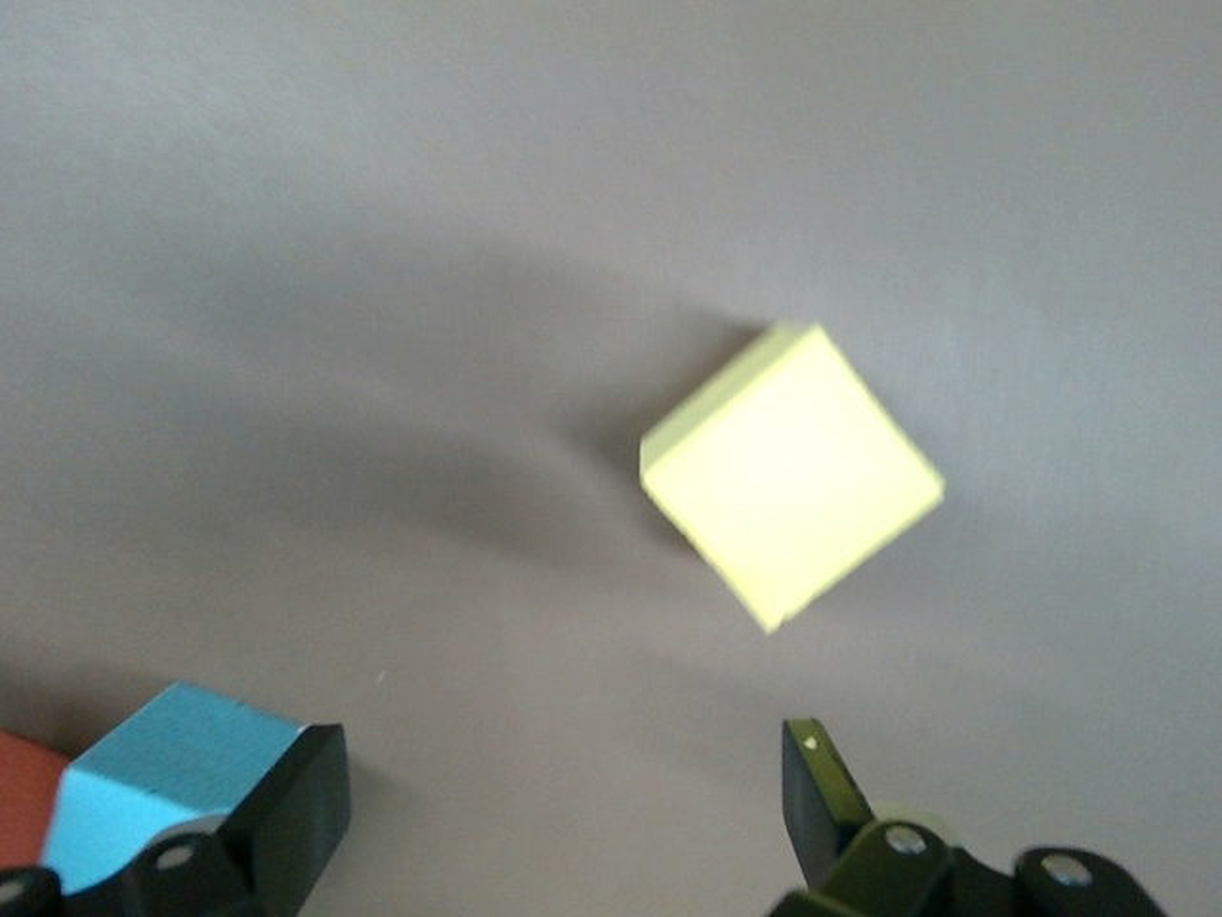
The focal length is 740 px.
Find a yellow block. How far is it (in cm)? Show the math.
Pixel: (783, 469)
Opposite edges: (694, 545), (874, 399)
Span in pixels = sqrt((874 - 694)**2 + (545 - 399)**2) = 232 px
Real span ~ 6.5 cm
Distance from the camera = focal length * real span / span in pixels = 740 * 6.5 / 232 = 20.7 cm
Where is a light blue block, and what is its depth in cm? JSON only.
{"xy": [188, 755], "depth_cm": 24.4}
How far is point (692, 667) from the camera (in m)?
0.277
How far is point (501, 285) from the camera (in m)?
0.252
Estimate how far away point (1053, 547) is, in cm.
26.5
